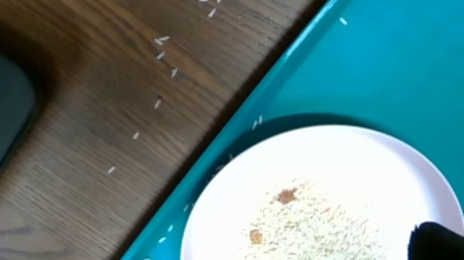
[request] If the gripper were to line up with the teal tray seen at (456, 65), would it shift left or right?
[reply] right
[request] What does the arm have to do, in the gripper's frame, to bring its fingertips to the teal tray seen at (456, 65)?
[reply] 164 mm right, 38 mm down and 185 mm forward
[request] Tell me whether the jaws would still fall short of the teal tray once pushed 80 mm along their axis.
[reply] yes
